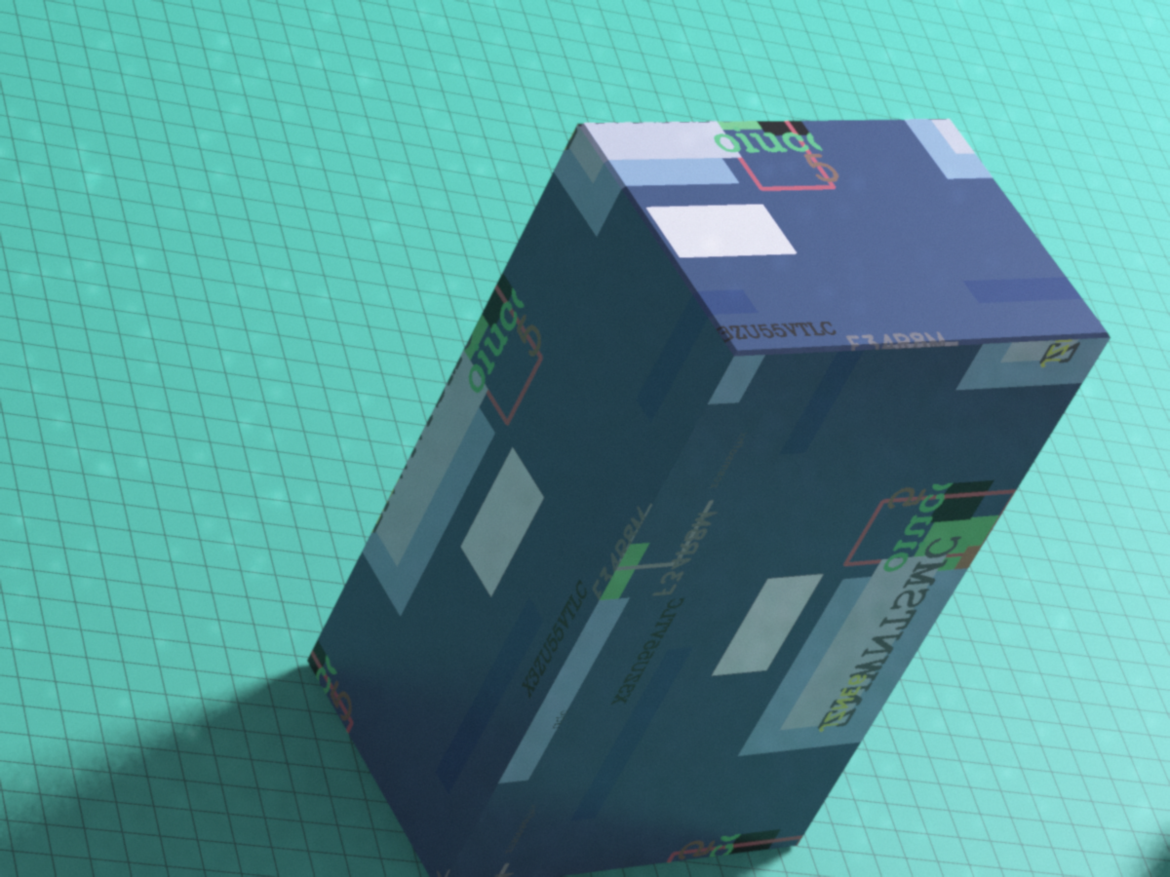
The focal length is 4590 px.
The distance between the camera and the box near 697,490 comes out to 89.1 cm.
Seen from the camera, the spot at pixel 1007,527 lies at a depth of 113.1 cm.
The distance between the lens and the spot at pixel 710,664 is 93.9 cm.
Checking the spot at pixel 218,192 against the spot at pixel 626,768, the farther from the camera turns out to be the spot at pixel 218,192.
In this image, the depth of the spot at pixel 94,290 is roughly 105.8 cm.
